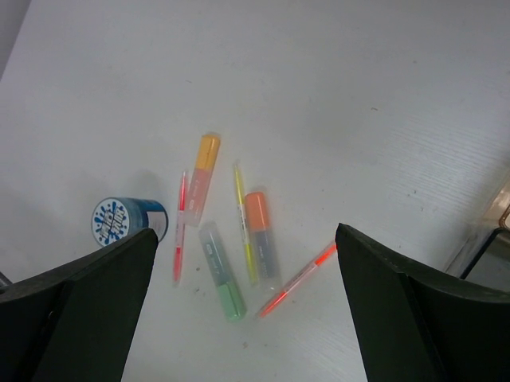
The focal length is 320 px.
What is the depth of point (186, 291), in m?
0.408
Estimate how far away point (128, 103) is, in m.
0.465
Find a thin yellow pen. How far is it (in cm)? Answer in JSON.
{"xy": [240, 190], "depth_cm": 38.9}
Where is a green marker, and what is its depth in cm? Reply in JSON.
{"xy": [233, 304], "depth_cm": 37.1}
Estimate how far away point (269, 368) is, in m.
0.363
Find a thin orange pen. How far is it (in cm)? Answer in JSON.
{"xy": [324, 255], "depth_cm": 34.8}
